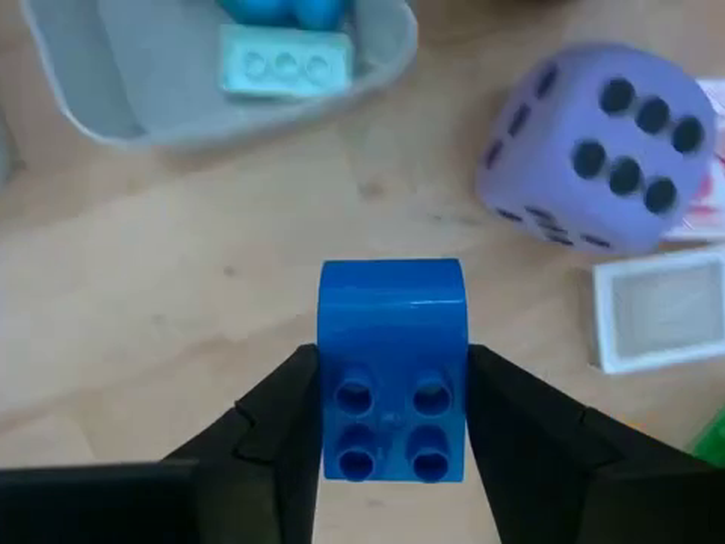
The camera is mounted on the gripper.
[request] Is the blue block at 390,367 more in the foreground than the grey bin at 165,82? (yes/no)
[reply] yes
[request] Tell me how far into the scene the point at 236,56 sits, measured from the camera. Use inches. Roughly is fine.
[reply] 9 in
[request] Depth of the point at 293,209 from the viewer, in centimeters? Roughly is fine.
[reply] 27 cm
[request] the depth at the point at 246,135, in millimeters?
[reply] 267 mm
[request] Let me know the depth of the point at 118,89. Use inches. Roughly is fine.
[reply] 10 in
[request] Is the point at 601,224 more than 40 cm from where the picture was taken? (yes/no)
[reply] no
